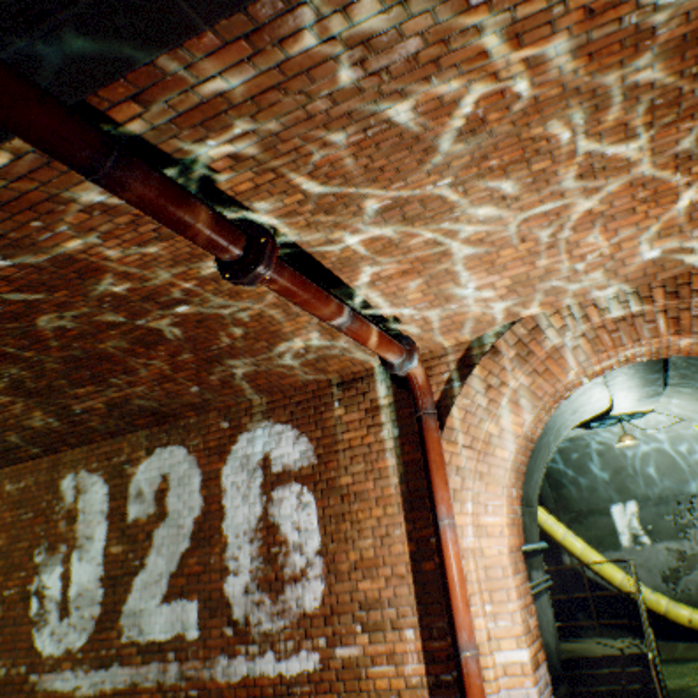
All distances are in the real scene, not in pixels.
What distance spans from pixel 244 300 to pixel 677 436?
10.6 m

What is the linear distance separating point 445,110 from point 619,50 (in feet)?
3.09

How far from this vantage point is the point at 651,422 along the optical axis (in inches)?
463

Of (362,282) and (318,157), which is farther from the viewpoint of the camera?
(362,282)

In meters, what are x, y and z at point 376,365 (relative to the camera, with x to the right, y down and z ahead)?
(0.31, 0.16, 6.25)

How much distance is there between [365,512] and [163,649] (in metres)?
2.84

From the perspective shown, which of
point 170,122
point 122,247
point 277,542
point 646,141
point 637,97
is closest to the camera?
point 170,122

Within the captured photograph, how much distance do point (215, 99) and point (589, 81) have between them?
6.66 ft

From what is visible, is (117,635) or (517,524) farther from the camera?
(117,635)

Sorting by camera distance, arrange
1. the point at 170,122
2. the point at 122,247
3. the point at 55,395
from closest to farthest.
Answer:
the point at 170,122, the point at 122,247, the point at 55,395

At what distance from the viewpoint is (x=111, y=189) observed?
8.28 ft

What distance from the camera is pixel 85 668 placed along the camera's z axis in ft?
23.0

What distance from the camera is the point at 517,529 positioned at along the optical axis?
221 inches

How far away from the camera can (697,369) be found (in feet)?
27.0

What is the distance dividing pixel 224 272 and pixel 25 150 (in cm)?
114

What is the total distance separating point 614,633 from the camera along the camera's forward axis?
512 inches

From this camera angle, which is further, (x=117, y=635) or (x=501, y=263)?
(x=117, y=635)

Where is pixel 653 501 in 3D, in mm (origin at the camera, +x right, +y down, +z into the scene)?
(6998, 3452, 12934)

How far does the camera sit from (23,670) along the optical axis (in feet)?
24.5

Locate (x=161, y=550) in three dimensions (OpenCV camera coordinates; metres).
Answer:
(-2.19, 2.34, 6.96)

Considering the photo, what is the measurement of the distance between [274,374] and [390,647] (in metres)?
2.93

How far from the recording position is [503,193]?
3.94 m

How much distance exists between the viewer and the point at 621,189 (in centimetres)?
400
